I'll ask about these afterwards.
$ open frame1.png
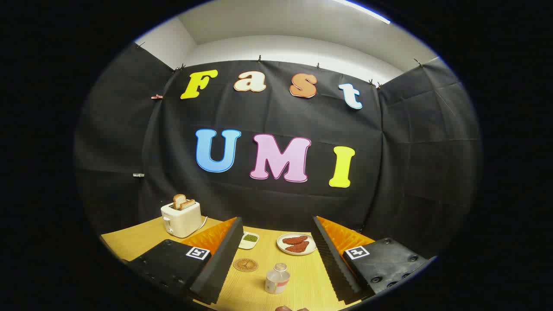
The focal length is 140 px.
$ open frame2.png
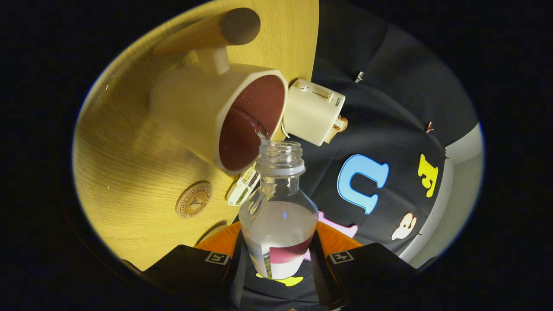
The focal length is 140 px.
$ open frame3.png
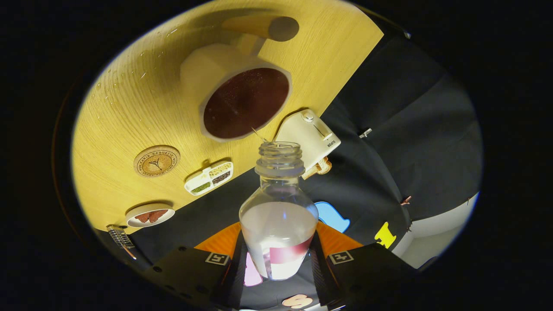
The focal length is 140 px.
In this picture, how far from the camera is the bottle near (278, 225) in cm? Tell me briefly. Roughly 8.4 centimetres.
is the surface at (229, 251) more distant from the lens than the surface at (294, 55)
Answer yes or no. No.
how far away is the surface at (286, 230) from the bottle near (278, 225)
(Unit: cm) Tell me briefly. Just about 0.7 centimetres.
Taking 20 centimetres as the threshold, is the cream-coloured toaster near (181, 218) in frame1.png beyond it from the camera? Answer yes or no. Yes.
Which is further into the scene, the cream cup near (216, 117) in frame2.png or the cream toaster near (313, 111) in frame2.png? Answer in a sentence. I think the cream toaster.
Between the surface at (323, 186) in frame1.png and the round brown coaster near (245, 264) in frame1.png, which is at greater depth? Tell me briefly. The surface at (323, 186) in frame1.png, I'd say.
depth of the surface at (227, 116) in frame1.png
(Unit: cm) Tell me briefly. Approximately 82.2 centimetres.
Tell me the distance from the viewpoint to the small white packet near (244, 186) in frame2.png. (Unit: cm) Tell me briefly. Around 37.6 centimetres.
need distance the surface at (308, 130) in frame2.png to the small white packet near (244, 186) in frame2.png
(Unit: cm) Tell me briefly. Close to 27.3 centimetres.
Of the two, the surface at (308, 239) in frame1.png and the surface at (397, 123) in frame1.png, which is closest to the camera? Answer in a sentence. The surface at (308, 239) in frame1.png is the nearer one.
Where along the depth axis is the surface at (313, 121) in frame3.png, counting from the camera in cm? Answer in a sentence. The depth is 39.6 centimetres.
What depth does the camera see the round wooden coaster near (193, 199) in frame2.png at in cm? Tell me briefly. About 21.1 centimetres.
